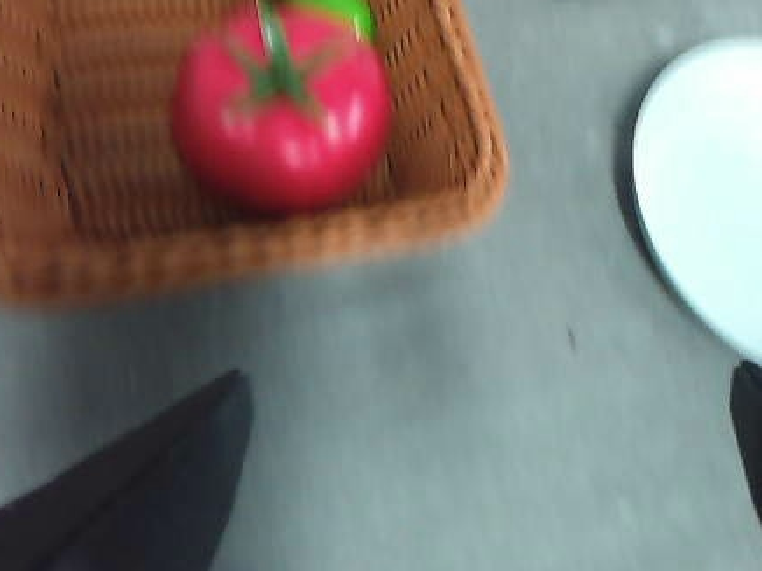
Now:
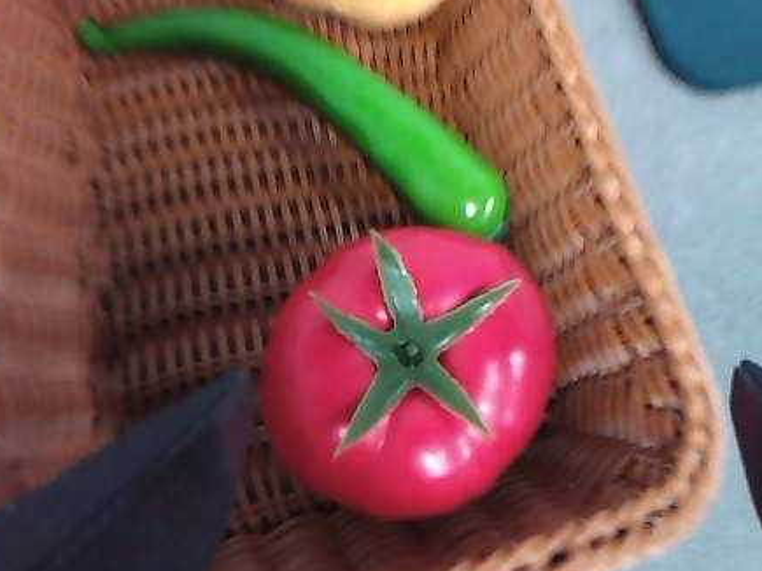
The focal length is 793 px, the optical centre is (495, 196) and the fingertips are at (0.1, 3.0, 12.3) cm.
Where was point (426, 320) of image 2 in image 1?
[293, 56]
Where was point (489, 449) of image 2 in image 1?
[335, 156]
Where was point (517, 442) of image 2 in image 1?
[358, 160]
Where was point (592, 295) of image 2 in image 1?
[428, 90]
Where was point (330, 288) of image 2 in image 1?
[224, 37]
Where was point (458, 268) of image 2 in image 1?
[320, 32]
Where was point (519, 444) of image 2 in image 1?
[359, 162]
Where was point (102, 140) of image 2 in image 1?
out of view
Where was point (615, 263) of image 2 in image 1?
[445, 67]
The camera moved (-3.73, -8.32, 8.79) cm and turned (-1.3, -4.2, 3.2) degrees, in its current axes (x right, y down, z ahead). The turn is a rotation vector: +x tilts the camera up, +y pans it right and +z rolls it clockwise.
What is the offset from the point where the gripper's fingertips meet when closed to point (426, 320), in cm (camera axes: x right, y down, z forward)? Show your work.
Same point in image 1: (293, 56)
Lens distortion: small
Corrected for the turn = (293, 56) rotated by (1.3, 4.2, -3.2) degrees = (345, 50)
Disparity in y = 50 - 320 = -270 px
Pixels from centre = 50 - 196 = -146 px
Depth = (focal length · move down - pixels from centre · move ahead) / disparity = (793 · (-8.32) - (-146) · 8.79) / (-270) = (-6597.76 - (-1283.34)) / (-270) = -5314.42 / (-270) = 19.7 cm
Right of the camera = (x - centre x) · depth / focal length = (426 - 495) · 19.7 / 793 = -1.7 cm
Down from the camera = (y - centre y) · depth / focal length = (320 - 196) · 19.7 / 793 = 3.1 cm
Offset = (right, down, depth) - fingertips = (-1.7, 3.1, 19.7) - (0.1, 3.0, 12.3) = (-1.8, 0.1, 7.4) cm
Between the fingers? no
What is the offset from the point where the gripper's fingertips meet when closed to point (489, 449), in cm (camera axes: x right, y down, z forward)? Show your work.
Same point in image 1: (335, 156)
Lens distortion: small
Corrected for the turn = (335, 156) rotated by (1.3, 4.2, -3.2) degrees = (392, 146)
Disparity in y = 146 - 449 = -303 px
Pixels from centre = 146 - 196 = -50 px
Depth = (focal length · move down - pixels from centre · move ahead) / disparity = (793 · (-8.32) - (-50) · 8.79) / (-303) = (-6597.76 - (-439.5)) / (-303) = -6158.26 / (-303) = 20.3 cm
Right of the camera = (x - centre x) · depth / focal length = (489 - 495) · 20.3 / 793 = -0.2 cm
Down from the camera = (y - centre y) · depth / focal length = (449 - 196) · 20.3 / 793 = 6.5 cm
Offset = (right, down, depth) - fingertips = (-0.2, 6.5, 20.3) - (0.1, 3.0, 12.3) = (-0.3, 3.5, 8.0) cm
Between the fingers? no
